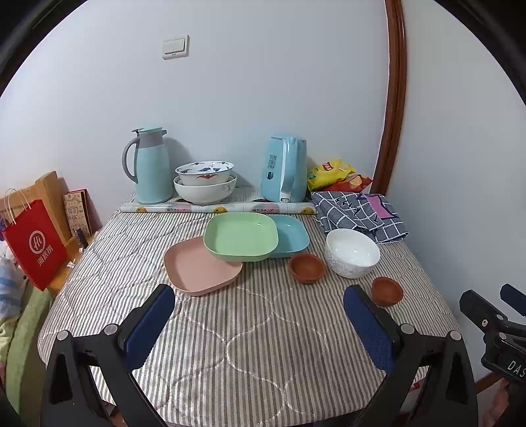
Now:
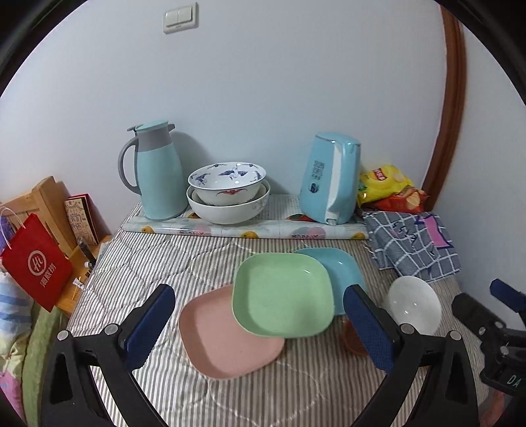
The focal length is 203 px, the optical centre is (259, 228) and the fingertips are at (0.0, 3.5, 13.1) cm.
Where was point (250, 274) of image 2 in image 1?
[218, 227]
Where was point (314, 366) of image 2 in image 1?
[268, 291]
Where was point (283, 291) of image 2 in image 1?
[241, 236]
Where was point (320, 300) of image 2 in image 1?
[267, 239]
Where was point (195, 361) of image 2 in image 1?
[173, 282]
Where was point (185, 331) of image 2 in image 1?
[168, 265]
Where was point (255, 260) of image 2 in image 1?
[222, 217]
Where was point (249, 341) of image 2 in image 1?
[216, 271]
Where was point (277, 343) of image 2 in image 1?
[237, 269]
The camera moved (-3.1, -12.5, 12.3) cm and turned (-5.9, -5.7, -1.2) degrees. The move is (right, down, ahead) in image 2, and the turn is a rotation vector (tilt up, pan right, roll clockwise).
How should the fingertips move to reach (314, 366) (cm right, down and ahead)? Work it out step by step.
Match in image 1: (268, 291)
Lens distortion: too large to triangulate
Depth ≈ 24.0 cm
Right of the camera ≈ 8.1 cm
Down from the camera ≈ 20.2 cm
Offset = (right, down, depth) − fingertips = (8.1, 20.2, 24.0) − (0.0, 3.5, 13.1) = (8.1, 16.7, 10.9) cm
If I closed now, would that point be between the fingertips? no
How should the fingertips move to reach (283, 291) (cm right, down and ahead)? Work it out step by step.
Match in image 1: (241, 236)
Lens distortion: small
Without the rotation = (241, 236) rotated by (5.9, 5.7, 1.2) degrees = (261, 215)
Disparity in y = 215 − 291 = -76 px
Pixels from centre = 215 − 228 = -13 px
Depth = (focal length × move down − pixels from centre × move ahead) / disparity = (203 × (-12.5) − (-13) × 12.3) / (-76) = (-2537.5 − (-159.9)) / (-76) = -2377.6 / (-76) = 31.3 cm
Right of the camera ≈ 3.9 cm
Down from the camera ≈ 10.1 cm
Offset = (right, down, depth) − fingertips = (3.9, 10.1, 31.3) − (0.0, 3.5, 13.1) = (3.9, 6.6, 18.2) cm
If I closed now, would that point be between the fingertips? no
